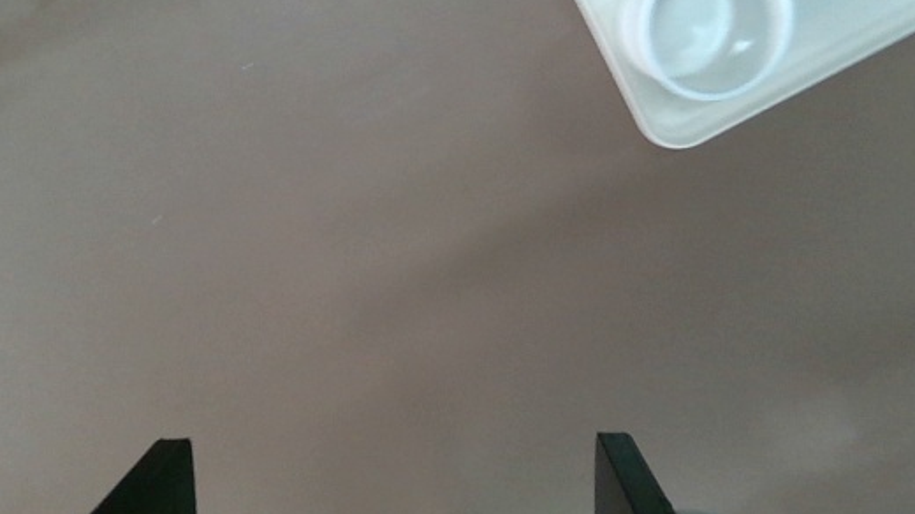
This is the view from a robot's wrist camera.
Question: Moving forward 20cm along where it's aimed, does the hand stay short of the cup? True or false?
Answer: True.

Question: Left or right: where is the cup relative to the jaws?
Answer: Confirmed: right.

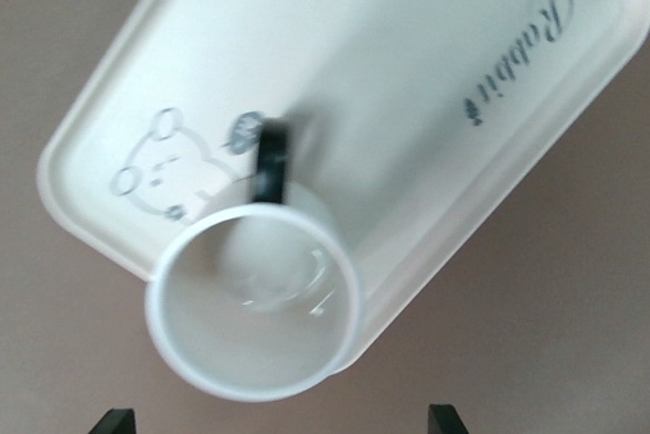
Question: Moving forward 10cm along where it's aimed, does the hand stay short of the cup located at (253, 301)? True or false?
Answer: True.

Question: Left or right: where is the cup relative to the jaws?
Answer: Confirmed: left.

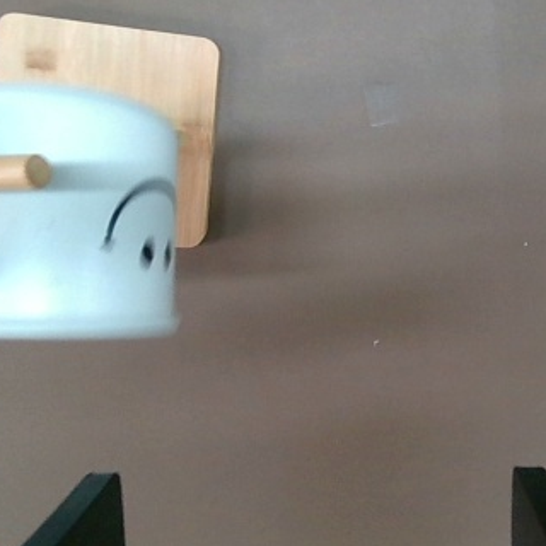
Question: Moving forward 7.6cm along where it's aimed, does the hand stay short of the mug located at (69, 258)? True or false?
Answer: False.

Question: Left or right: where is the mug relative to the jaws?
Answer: Confirmed: left.

